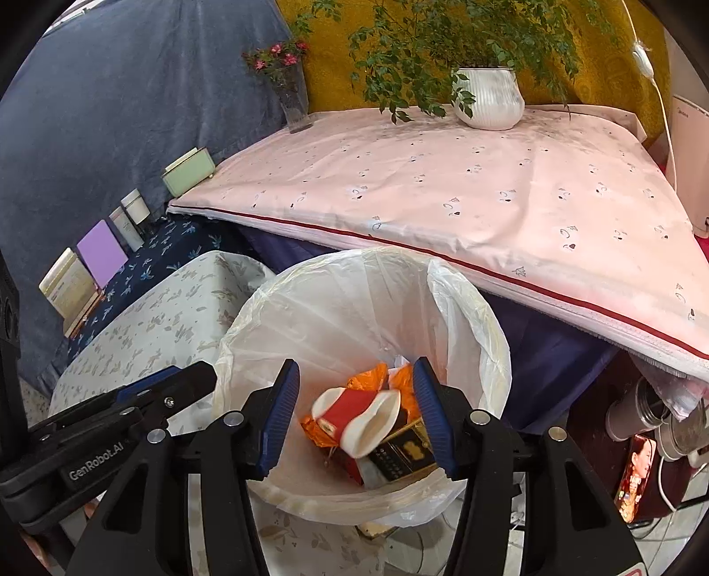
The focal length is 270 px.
Question: Which of the point at (267, 152) and the point at (403, 83) is the camera farther from?
Answer: the point at (267, 152)

Question: Which has the larger distance to the camera, the point at (183, 381) or the point at (473, 266)?
Answer: the point at (473, 266)

Question: the camera and the point at (492, 270) more than 10 cm apart? Write 1 for yes and 0 for no.
Answer: 1

Question: the camera and the point at (564, 220) less than 50 cm apart? Write 1 for yes and 0 for no.
Answer: 1

Question: the depth at the point at (203, 420)?
Answer: roughly 19.8 cm

